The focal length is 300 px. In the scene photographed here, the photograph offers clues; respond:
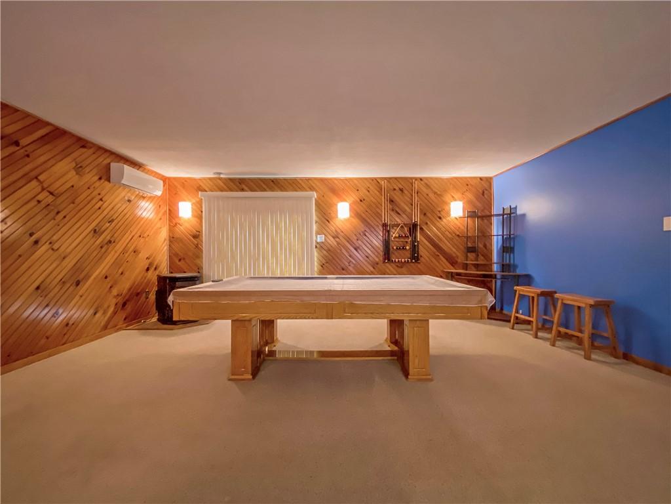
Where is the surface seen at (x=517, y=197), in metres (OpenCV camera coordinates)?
(3.03, -0.90, 4.92)

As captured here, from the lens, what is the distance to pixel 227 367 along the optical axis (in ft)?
9.57

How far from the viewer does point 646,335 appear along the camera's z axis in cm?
294

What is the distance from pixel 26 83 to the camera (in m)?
2.48

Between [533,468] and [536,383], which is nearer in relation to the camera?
[533,468]

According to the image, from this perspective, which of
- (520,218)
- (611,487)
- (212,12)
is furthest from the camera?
(520,218)

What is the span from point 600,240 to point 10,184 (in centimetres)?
632

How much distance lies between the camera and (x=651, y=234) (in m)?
2.92

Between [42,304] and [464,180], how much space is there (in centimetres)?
651

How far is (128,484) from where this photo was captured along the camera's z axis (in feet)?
4.73

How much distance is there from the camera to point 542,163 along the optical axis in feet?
14.2

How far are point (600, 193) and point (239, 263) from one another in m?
5.45

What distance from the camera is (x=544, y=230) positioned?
4297 mm

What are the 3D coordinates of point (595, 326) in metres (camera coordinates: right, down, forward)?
(3.06, 0.88, 3.49)

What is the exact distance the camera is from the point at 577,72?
91.7 inches

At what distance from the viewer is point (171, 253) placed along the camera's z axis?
566 cm

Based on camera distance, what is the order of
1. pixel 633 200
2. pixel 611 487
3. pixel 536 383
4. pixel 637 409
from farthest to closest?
pixel 633 200 → pixel 536 383 → pixel 637 409 → pixel 611 487

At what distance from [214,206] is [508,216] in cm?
532

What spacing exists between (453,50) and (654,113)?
238cm

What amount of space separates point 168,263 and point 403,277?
447cm

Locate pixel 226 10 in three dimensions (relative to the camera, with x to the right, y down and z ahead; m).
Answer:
(-0.63, -1.40, 1.72)

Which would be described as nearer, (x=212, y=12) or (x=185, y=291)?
(x=212, y=12)

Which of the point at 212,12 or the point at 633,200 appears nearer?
the point at 212,12
